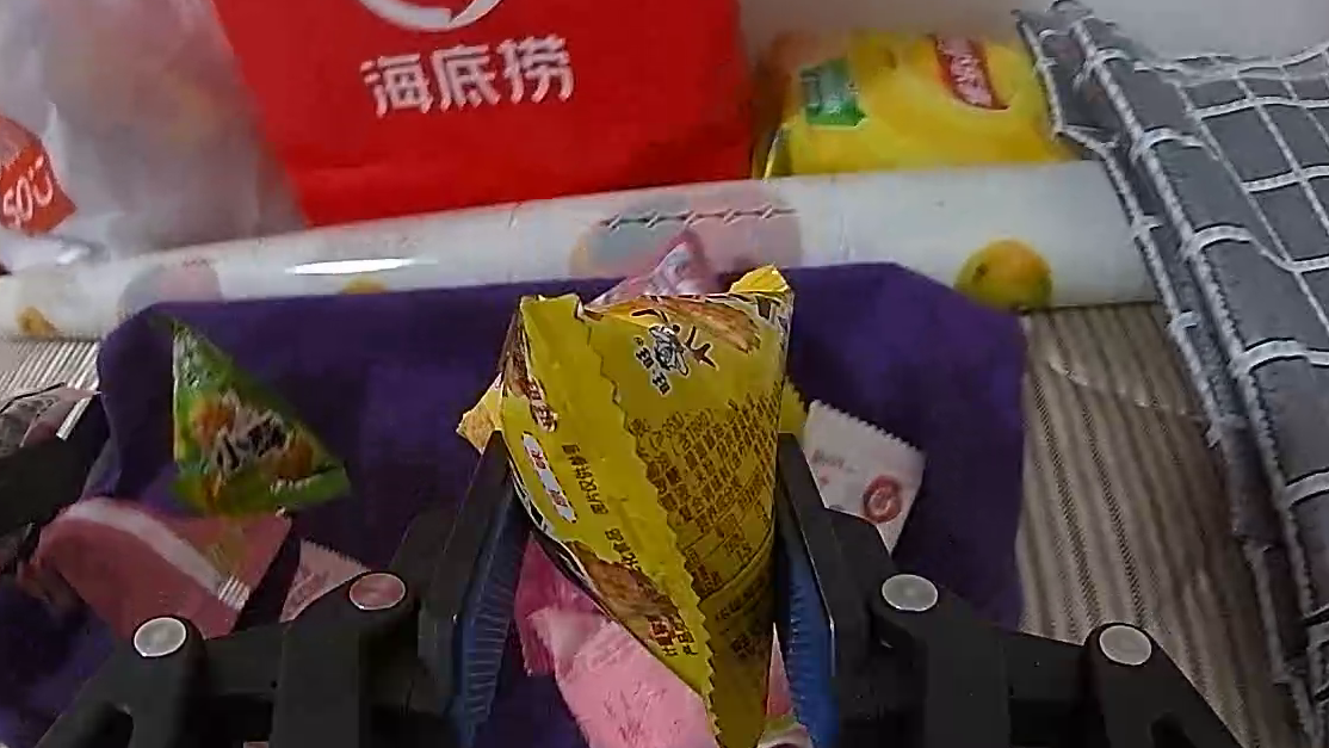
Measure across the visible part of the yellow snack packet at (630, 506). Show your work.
Actual size ≈ 3.3 cm
Edge pixels: (523, 500), (772, 515)
Apparent size = sqrt((772 - 523)^2 + (515 - 500)^2) = 249 px
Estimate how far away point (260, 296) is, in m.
0.281
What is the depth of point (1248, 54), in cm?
33.9
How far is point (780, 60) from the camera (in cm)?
33.8
